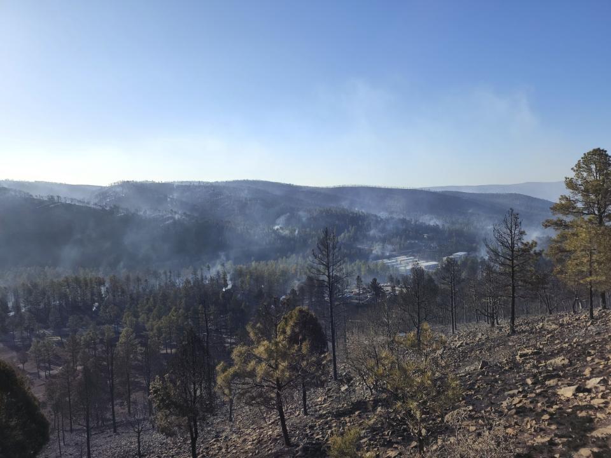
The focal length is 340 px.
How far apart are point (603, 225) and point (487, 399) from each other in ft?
48.5

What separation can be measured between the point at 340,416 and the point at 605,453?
11.2 metres

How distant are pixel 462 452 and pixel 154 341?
2201 inches

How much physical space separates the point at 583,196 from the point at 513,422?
1835 centimetres

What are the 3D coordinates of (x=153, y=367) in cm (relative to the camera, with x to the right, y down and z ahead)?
(-2346, 2131, 5288)

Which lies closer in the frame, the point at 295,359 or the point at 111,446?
the point at 295,359

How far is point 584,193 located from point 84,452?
48.3 metres

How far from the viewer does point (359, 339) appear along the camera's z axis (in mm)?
38188

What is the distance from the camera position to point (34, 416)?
67.9ft

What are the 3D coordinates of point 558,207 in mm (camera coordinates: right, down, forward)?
(16834, -1461, 22859)

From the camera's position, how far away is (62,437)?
39.3 m

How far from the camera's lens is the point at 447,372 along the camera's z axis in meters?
16.4

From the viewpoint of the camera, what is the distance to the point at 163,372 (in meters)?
50.0

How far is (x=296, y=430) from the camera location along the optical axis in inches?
695

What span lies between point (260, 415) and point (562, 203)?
24.9 m

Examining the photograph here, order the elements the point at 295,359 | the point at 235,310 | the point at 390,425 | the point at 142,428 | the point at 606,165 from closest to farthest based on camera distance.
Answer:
the point at 390,425 < the point at 295,359 < the point at 606,165 < the point at 142,428 < the point at 235,310

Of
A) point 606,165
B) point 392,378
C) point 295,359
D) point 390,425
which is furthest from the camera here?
point 606,165

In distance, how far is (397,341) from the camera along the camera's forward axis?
11.1 meters

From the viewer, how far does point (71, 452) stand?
115 feet

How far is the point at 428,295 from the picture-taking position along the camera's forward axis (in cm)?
4741

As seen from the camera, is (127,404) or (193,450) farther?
(127,404)

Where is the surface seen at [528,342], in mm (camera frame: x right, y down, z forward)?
(12632, 6433, 19453)

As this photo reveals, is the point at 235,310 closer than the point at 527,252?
No
